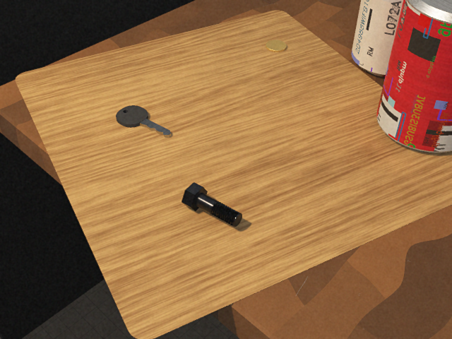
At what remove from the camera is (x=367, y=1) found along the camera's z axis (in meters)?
0.459

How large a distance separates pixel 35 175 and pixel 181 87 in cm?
59.8

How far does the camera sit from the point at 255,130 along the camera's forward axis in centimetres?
43.5

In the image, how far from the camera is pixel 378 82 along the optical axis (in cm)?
48.7

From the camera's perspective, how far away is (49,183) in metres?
1.025

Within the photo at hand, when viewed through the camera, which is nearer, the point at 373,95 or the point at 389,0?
the point at 389,0

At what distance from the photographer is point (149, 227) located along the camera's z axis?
14.19 inches

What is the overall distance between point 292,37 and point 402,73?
174 millimetres

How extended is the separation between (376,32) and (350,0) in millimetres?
155

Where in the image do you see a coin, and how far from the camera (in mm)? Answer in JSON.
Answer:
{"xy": [276, 46], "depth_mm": 525}

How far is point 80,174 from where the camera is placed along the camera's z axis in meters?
0.397

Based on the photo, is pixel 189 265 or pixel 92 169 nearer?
pixel 189 265

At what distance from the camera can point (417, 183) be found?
393 millimetres

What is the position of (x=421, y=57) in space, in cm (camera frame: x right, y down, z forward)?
(13.0, -7.4, 37.0)

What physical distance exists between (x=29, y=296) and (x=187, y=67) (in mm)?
809

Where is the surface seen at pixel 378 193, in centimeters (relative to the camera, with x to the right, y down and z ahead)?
(10.5, 1.6, 38.5)

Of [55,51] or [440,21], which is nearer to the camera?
[440,21]

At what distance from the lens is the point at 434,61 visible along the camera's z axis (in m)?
0.366
